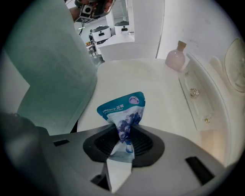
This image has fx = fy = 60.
Question: is the point at [93, 90] behind the point at [142, 138] depth-wise
Answer: yes

Question: I'd like to know the distance between the point at [142, 138] and the point at [139, 77]. (Unit: millimetres) No need to be exact.
Answer: 150

Question: How far is the point at [111, 98] from me, looking through this camera? (Unit: millimetres) No need to be exact.
Answer: 142

